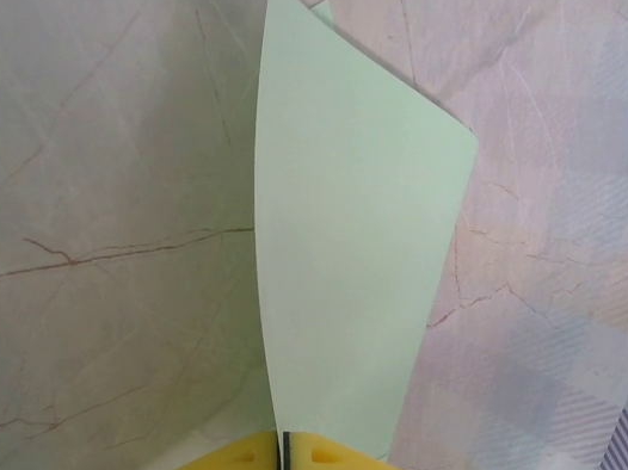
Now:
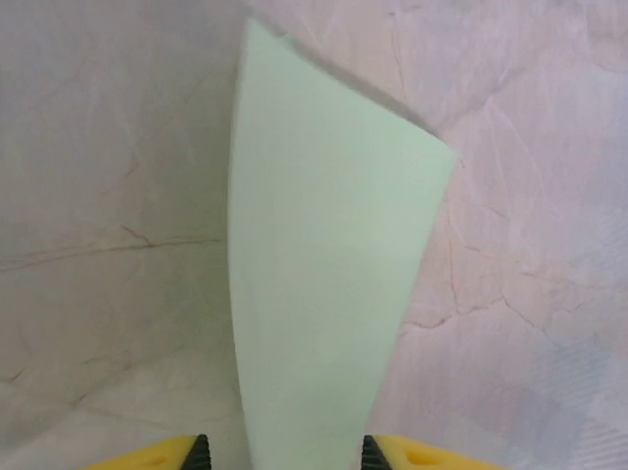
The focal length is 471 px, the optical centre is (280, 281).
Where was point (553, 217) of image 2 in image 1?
[561, 191]
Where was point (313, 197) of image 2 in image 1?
[297, 182]
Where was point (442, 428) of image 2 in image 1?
[441, 431]
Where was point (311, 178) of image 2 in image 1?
[294, 157]
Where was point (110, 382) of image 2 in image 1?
[31, 448]
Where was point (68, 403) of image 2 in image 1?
out of view
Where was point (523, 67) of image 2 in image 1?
[542, 12]
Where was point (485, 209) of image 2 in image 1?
[494, 186]
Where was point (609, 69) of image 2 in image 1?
out of view
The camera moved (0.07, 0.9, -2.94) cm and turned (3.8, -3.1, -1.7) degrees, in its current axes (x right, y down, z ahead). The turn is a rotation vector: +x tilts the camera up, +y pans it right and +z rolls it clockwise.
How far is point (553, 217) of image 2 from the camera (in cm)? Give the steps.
Match in image 1: (561, 191)
Lens distortion: small
Without the rotation = (561, 191) rotated by (-3.8, 3.1, 1.7) degrees = (596, 229)
Shift in x = 596 - 553 = 43 px
Pixels from centre = 596 - 280 = 316 px
Depth = (focal length * move right - pixels from centre * move ahead) / shift = (471 * 0.07 - 316 * (-2.94)) / 43 = (32.97 - (-929.04)) / 43 = 962.01 / 43 = 22.4 cm
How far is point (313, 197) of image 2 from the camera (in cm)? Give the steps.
Match in image 1: (297, 182)
Lens distortion: small
Without the rotation = (297, 182) rotated by (-3.8, 3.1, 1.7) degrees = (325, 215)
Shift in y = 215 - 197 = 18 px
Pixels from centre = 215 - 281 = -66 px
Depth = (focal length * move down - pixels from centre * move ahead) / shift = (471 * 0.9 - (-66) * (-2.94)) / 18 = (423.9 - 194.04) / 18 = 229.86 / 18 = 12.8 cm
